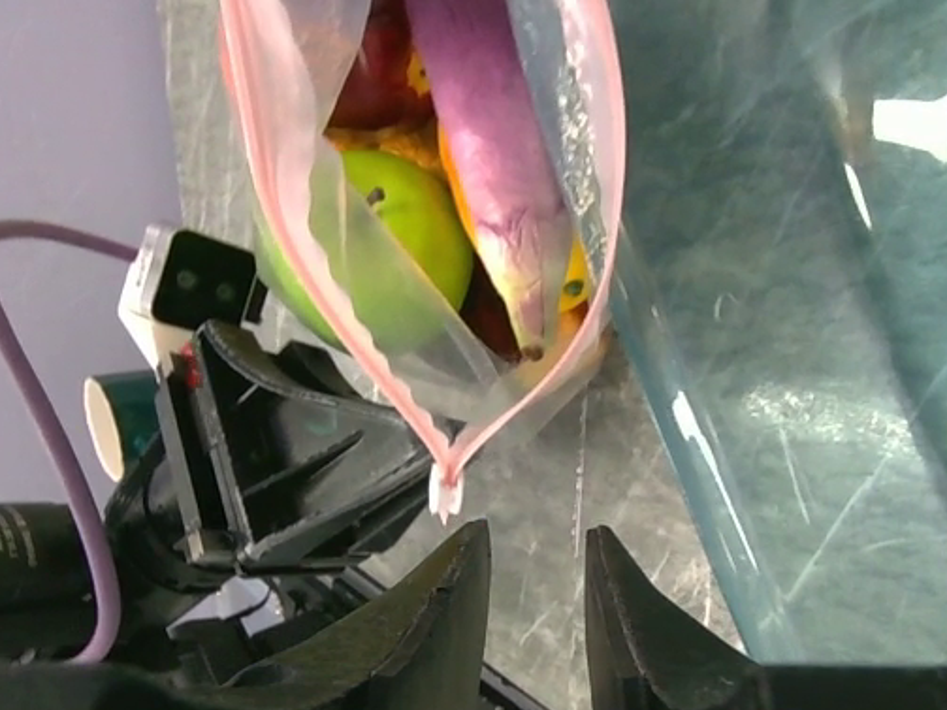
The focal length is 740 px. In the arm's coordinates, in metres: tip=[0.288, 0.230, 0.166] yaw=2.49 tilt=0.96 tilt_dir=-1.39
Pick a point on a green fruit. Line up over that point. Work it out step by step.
Green fruit: at (405, 196)
Where the gripper would land: (878, 415)
Error right in the picture ~ -0.143 m
Error up in the picture ~ 0.072 m
Picture right, in the arm's axes = (cos(yaw), sin(yaw)) = (cos(2.49), sin(2.49)) = (-0.795, 0.606)
Picture up, in the arm's axes = (-sin(yaw), cos(yaw)) = (-0.606, -0.795)
Move = error right * picture right + error up * picture up = -0.143 * (-0.795, 0.606) + 0.072 * (-0.606, -0.795) = (0.070, -0.144) m
Target = tip + move = (0.288, 0.230) + (0.070, -0.144) = (0.358, 0.086) m
Length of the move = sqrt(0.070**2 + (-0.144)**2) = 0.160 m
Lined up before moving (within 0.02 m)? 0.160 >= 0.02, so no
